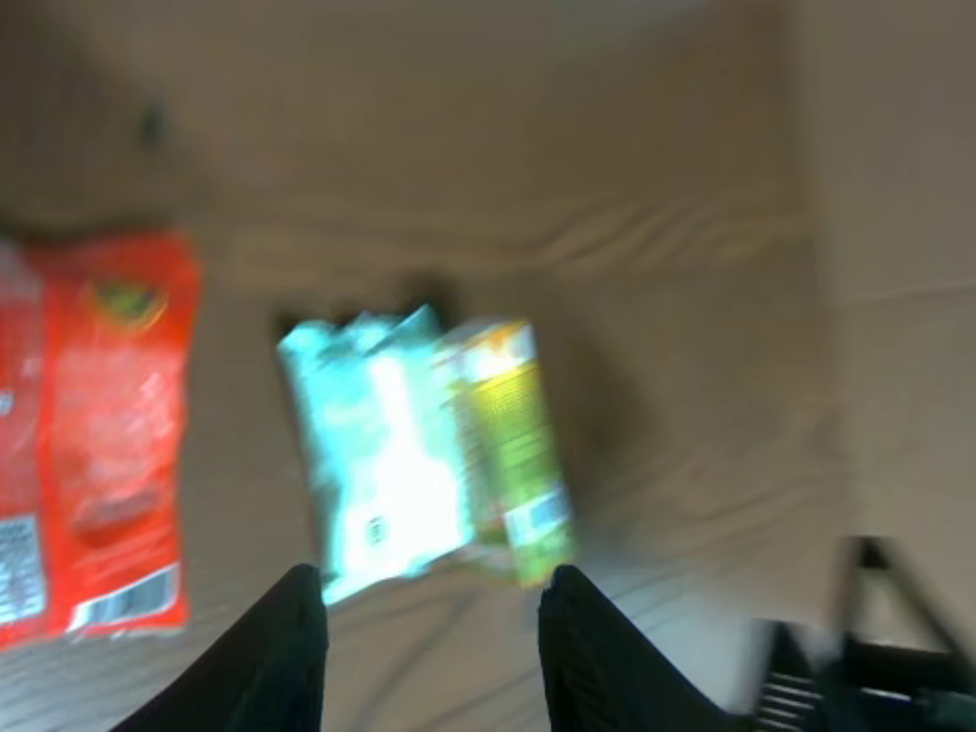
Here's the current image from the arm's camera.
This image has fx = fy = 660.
(1) Need the left-right offset of the barcode at (145,598) wrt the fingertips. Report lengths in centimeters. Round it.
Solution: Left: 10 cm
(2) Where along the depth axis is the barcode at (145,598), counting from the camera? Report lengths in centimeters. Round it.
Solution: 24 cm
